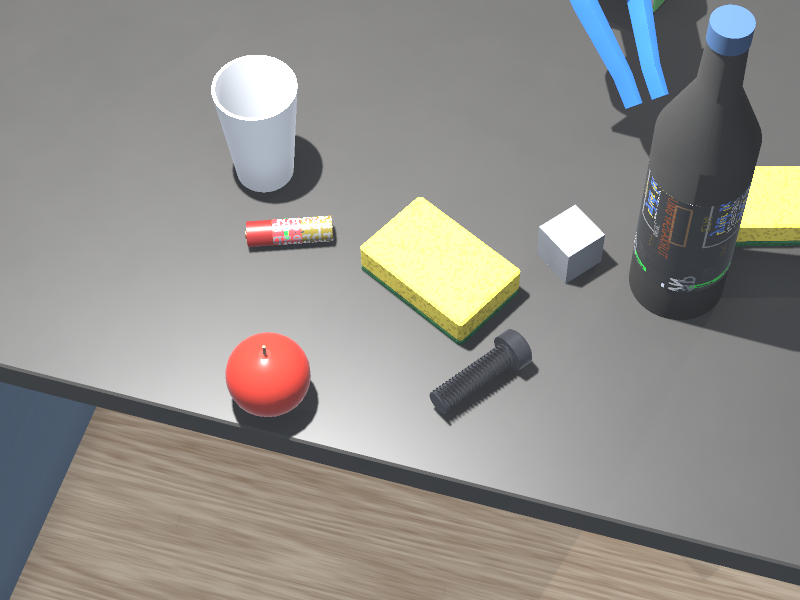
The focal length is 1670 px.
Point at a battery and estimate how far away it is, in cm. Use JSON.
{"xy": [289, 231], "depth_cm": 135.1}
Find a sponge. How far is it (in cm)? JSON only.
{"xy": [440, 270], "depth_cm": 131.3}
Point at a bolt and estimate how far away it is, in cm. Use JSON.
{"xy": [483, 370], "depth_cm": 126.9}
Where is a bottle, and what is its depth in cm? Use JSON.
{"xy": [698, 179], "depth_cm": 117.2}
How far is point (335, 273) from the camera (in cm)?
135.1
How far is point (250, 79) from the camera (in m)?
1.357
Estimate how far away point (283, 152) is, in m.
1.358
